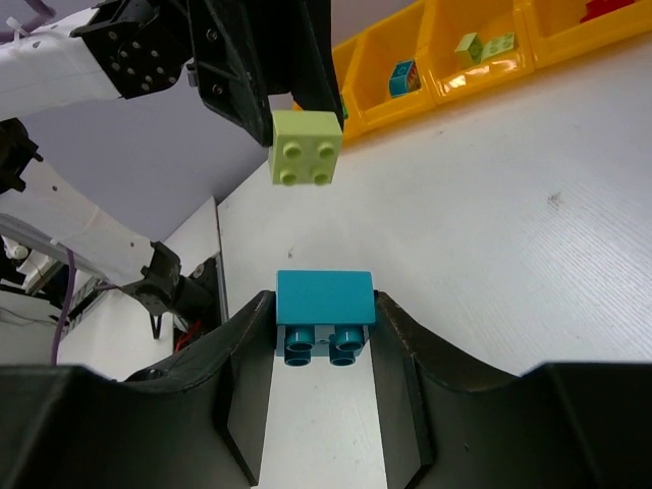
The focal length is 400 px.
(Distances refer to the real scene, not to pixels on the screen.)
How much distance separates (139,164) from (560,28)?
73.6 cm

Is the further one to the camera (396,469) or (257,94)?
(257,94)

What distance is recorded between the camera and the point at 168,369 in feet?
0.255

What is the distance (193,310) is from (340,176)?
31.6cm

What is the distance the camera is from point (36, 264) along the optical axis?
1438 millimetres

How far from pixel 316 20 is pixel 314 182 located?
0.086 m

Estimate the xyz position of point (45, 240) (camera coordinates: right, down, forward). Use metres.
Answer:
(-0.528, -0.004, 0.756)

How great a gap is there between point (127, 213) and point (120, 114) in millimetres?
223

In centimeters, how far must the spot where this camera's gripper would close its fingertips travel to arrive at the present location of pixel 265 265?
49.5

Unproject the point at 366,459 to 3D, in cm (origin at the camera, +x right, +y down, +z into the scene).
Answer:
(4.1, 20.4, 37.5)

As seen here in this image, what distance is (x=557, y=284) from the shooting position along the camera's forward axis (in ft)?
1.130

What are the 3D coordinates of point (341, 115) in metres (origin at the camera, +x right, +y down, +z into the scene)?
(0.010, -0.065, 0.204)

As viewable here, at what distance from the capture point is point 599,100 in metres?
0.406

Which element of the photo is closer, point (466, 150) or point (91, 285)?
point (466, 150)

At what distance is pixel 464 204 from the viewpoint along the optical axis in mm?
449

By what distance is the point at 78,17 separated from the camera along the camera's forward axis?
1.062ft

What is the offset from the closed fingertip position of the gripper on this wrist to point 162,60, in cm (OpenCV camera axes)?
(-12.3, -16.0, 15.6)

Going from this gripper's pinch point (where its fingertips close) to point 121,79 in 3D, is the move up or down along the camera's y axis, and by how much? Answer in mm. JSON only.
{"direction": "up", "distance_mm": 152}

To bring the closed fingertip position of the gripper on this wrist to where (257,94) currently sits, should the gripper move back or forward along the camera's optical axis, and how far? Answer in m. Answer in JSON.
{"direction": "forward", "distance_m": 0.042}

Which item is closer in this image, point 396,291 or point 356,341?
point 356,341

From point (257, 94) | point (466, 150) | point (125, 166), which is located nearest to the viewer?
point (257, 94)

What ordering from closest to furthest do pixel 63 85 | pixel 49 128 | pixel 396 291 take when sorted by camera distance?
pixel 63 85 < pixel 396 291 < pixel 49 128

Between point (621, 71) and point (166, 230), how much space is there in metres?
0.848

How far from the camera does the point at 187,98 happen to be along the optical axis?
0.738 meters

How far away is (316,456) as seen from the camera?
41.0cm

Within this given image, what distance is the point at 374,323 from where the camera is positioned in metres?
0.125

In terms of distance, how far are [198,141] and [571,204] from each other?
662mm
